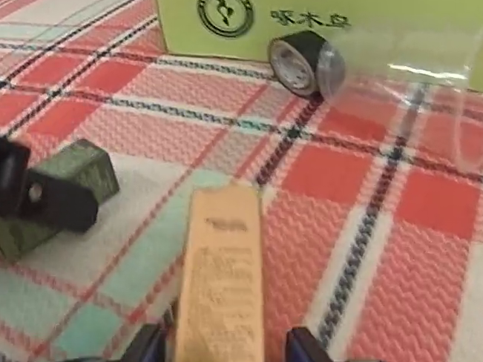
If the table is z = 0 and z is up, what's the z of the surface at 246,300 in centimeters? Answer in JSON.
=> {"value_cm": 4.5}
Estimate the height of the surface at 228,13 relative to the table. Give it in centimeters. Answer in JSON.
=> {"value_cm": 3.3}
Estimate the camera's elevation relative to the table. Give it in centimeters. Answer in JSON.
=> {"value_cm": 14.8}
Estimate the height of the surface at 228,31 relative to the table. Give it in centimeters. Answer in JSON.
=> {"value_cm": 2.0}
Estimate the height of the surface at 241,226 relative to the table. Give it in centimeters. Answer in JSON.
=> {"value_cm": 4.4}
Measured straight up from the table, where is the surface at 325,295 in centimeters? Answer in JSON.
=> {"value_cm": 0.0}
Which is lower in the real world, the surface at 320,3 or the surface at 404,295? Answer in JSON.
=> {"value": "surface at 404,295"}
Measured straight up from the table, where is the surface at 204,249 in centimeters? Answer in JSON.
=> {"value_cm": 4.5}
